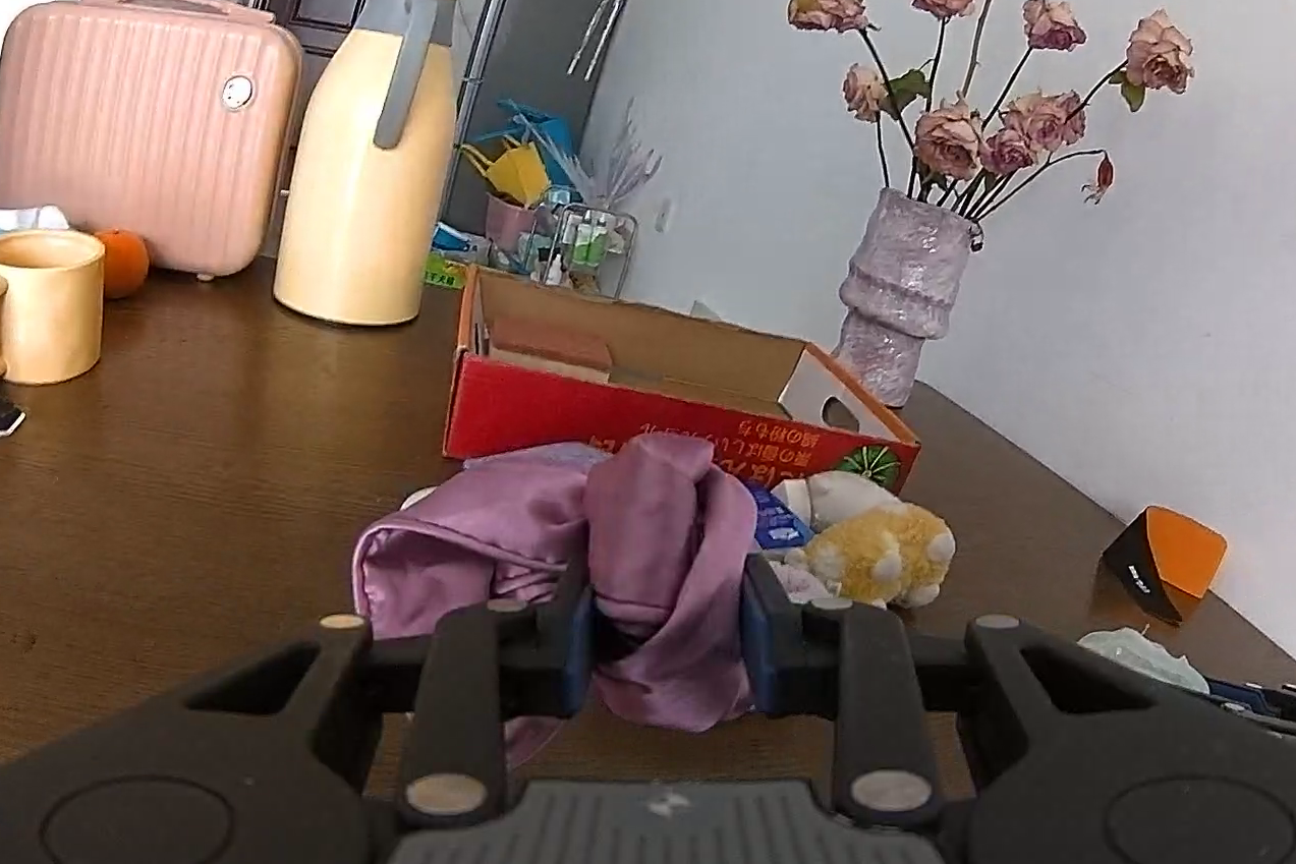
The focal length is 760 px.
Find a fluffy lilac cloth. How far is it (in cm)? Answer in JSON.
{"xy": [663, 523], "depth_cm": 13.2}
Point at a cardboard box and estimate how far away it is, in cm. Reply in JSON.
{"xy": [741, 367], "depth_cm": 73.0}
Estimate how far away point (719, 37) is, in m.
2.028
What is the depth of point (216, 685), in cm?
7.1
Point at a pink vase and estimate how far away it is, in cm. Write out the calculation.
Location: (900, 289)
Edge pixels: (845, 279), (948, 319)
Span in the image = √((948 - 845)² + (319 - 279)²) = 110 px
True span ≈ 12.9 cm
Distance from the camera = focal length · true span / span in the image = 760 · 12.9 / 110 = 89.1 cm
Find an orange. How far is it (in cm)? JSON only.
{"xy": [125, 252], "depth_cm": 49.9}
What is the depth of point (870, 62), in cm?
134.2
